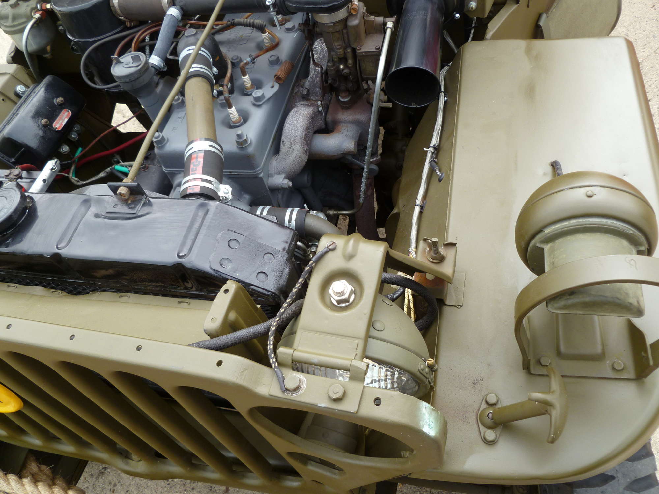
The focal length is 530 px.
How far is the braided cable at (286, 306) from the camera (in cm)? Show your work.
Edges: (333, 241), (281, 390)
Real span: about 15.4 cm
Span in pixels = sqrt((333 - 281)^2 + (390 - 241)^2) = 158 px
Depth = focal length * real span / span in pixels = 530 * 15.4 / 158 = 51.7 cm
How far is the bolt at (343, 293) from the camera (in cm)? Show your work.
Edges: (341, 279), (341, 307)
Real span: about 2.5 cm
Span in pixels = 307 - 279 = 28 px
Depth = focal length * real span / span in pixels = 530 * 2.5 / 28 = 47.3 cm
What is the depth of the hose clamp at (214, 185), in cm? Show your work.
Edges: (182, 181), (231, 191)
Real span: about 6.1 cm
Span in pixels = sqrt((231 - 182)^2 + (191 - 181)^2) = 50 px
Depth = focal length * real span / span in pixels = 530 * 6.1 / 50 = 64.7 cm
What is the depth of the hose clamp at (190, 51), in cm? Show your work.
Edges: (178, 57), (211, 57)
Real span: about 5.1 cm
Span in pixels = 211 - 178 = 33 px
Depth = focal length * real span / span in pixels = 530 * 5.1 / 33 = 81.9 cm
